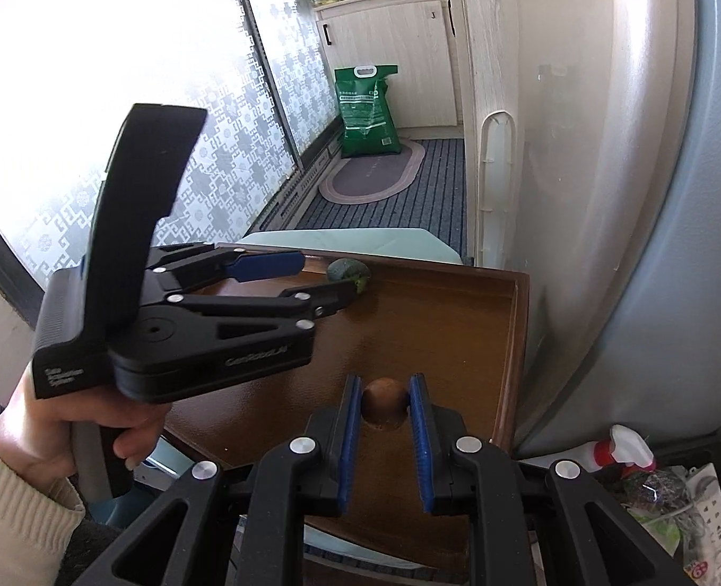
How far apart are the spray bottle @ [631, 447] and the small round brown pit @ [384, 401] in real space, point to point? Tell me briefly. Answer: 32.8 cm or so.
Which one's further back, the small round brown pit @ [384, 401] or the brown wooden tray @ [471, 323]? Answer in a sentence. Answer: The brown wooden tray is the farther one.
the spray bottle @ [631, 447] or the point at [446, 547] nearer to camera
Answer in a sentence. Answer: It looks like the point at [446, 547] is nearer.
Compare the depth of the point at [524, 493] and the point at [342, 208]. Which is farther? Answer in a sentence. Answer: The more distant is the point at [342, 208].
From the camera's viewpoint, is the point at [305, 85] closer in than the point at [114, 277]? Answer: Nope
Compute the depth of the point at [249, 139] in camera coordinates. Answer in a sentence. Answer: It's roughly 85.6 cm from the lens.
